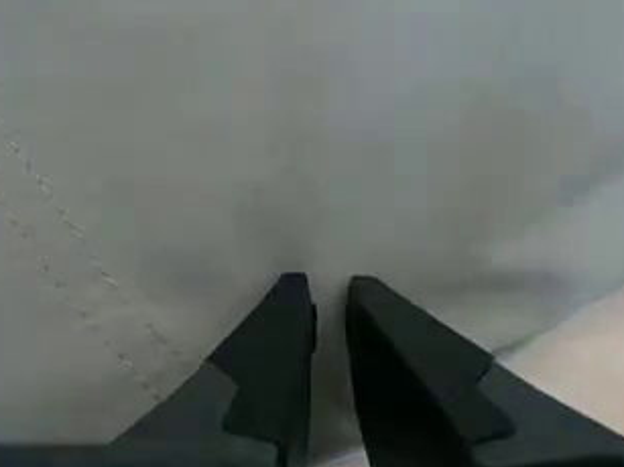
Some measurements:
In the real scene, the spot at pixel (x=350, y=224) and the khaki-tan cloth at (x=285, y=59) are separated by 30 mm, point to point.
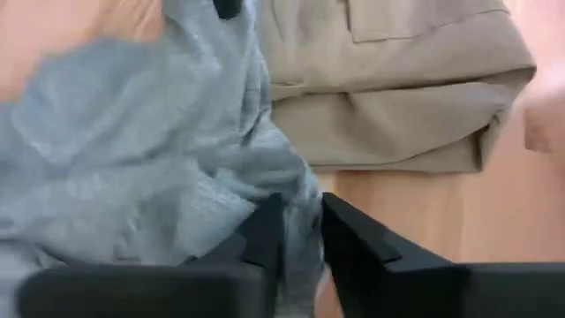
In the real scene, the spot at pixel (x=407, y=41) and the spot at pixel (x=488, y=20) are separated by 66 mm, point to point.
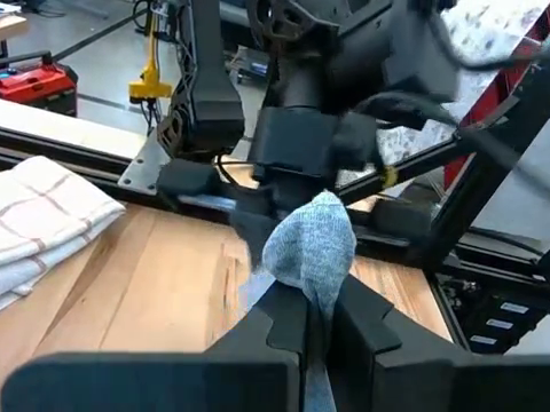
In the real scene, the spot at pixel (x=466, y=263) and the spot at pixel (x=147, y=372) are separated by 612 mm, point to point.
